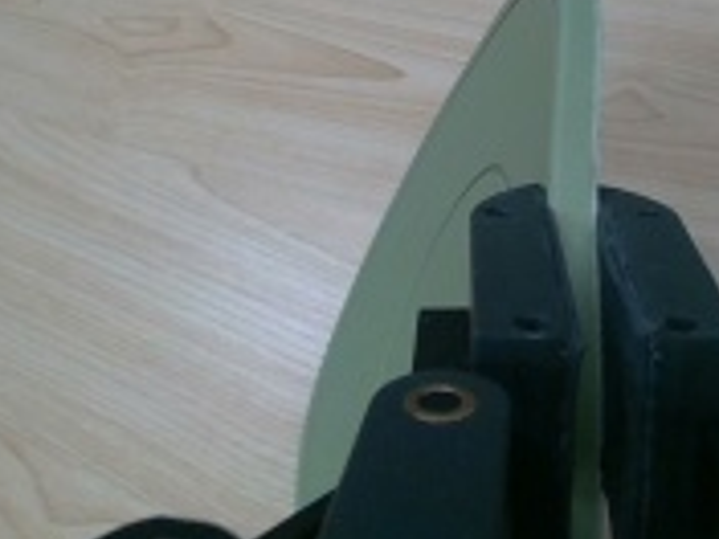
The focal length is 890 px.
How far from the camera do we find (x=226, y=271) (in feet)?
0.91

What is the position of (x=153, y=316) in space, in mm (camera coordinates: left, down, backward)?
(60, 13, -280)

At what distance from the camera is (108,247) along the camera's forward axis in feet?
0.98

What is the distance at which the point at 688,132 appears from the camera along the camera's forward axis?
0.768 ft

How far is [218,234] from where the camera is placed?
283 mm

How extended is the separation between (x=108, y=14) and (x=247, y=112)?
87 millimetres

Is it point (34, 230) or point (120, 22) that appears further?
point (120, 22)

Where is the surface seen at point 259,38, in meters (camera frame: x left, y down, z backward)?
(0.034, -0.081, -0.312)

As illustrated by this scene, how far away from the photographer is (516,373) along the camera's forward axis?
3.02 inches

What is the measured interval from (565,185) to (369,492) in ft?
0.18

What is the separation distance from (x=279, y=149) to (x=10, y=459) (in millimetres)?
120

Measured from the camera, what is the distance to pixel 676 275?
8.3 centimetres

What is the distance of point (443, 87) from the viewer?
0.27 m

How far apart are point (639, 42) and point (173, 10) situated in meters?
0.17

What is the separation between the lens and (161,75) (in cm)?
32.3

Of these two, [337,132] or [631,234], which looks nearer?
[631,234]

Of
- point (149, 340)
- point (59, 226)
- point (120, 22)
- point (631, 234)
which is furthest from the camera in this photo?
point (120, 22)

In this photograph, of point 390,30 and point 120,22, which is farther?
point 120,22

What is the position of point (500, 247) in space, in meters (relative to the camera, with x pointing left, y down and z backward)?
(-0.015, -0.002, -0.092)

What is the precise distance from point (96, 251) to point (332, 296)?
88 mm

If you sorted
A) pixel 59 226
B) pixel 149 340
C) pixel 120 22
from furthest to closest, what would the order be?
1. pixel 120 22
2. pixel 59 226
3. pixel 149 340

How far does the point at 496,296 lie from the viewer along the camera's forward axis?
0.272ft

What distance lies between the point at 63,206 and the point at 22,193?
0.065 feet
